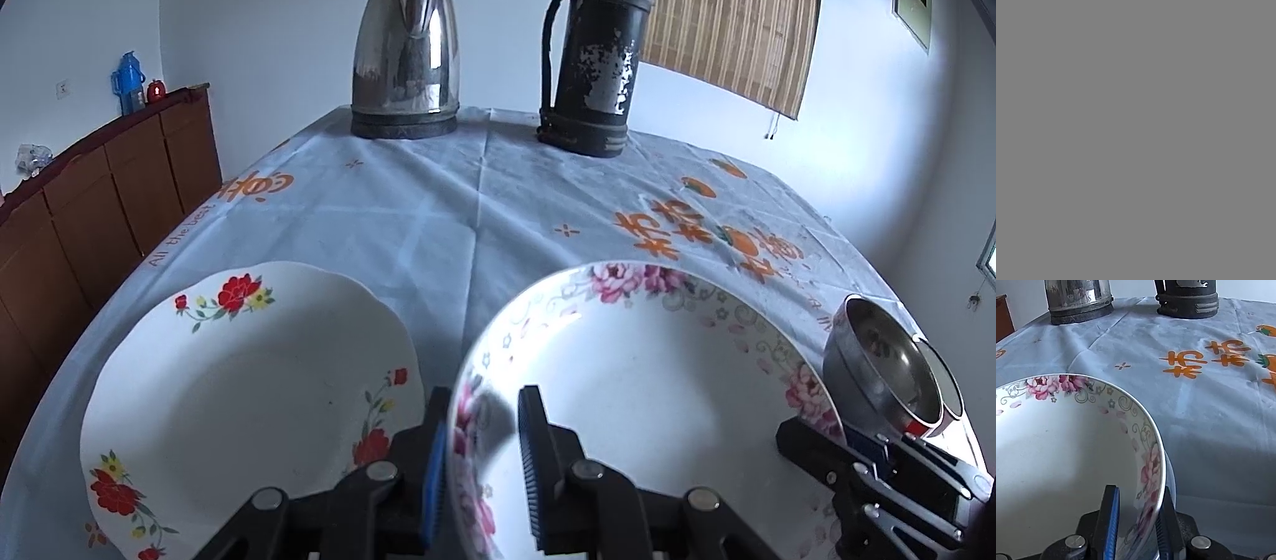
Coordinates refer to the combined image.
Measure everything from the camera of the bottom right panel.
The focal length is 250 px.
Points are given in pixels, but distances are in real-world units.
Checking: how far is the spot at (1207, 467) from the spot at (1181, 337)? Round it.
27 cm.

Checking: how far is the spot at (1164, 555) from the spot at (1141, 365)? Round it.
27 cm.

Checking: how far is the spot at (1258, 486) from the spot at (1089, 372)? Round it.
24 cm.

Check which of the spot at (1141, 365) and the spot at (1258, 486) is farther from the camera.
The spot at (1141, 365).

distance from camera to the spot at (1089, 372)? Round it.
32 cm.

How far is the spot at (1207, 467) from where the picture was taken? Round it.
18 cm.

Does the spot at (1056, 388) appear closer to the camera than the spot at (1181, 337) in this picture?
Yes.

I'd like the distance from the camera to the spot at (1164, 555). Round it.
8 cm.

